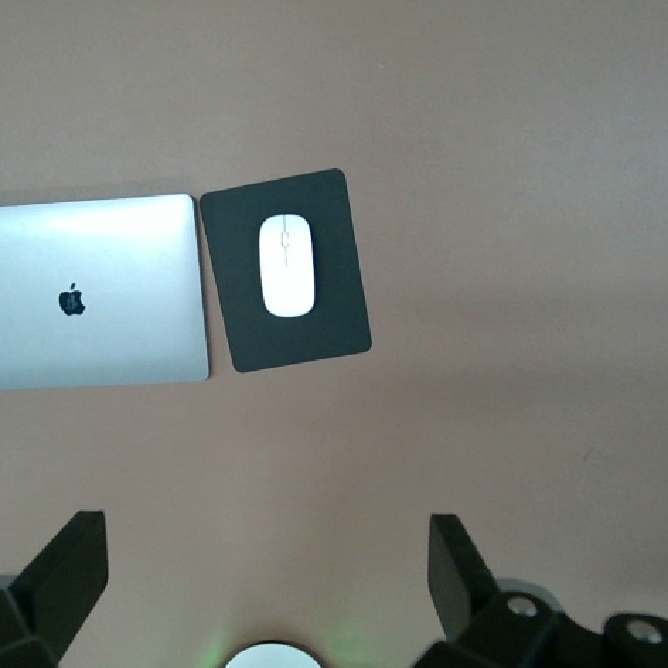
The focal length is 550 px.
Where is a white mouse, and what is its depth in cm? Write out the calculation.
Location: (286, 242)
Edges: (283, 214), (290, 315)
Span in pixels = sqrt((290 - 283)^2 + (315 - 214)^2) = 101 px
Actual span ≈ 11.1 cm
Distance = focal length * actual span / span in pixels = 550 * 11.1 / 101 = 60.4 cm
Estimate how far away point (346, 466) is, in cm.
66.5
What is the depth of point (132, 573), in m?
0.701
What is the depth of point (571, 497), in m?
0.665
